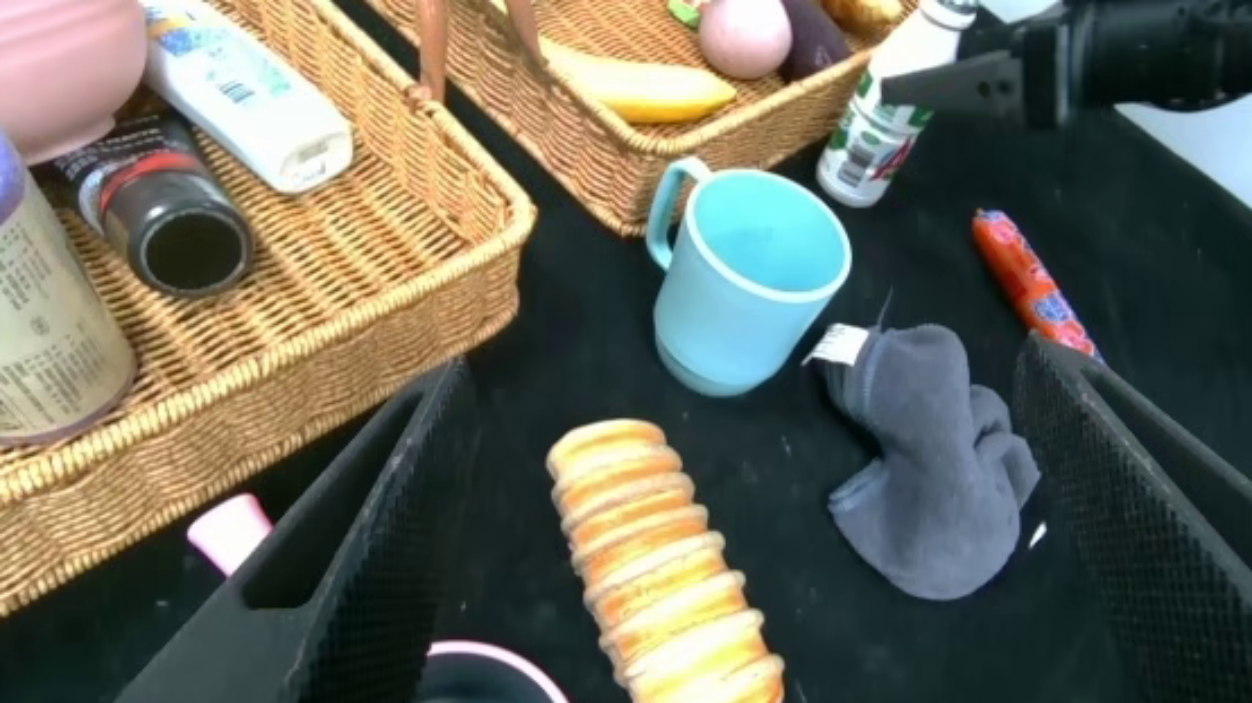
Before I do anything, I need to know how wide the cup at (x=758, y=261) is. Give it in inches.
3.1 inches
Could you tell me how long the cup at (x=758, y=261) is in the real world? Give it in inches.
4.4 inches
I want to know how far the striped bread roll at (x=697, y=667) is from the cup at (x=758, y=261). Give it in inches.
8.0 inches
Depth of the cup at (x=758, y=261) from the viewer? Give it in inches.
14.8 inches
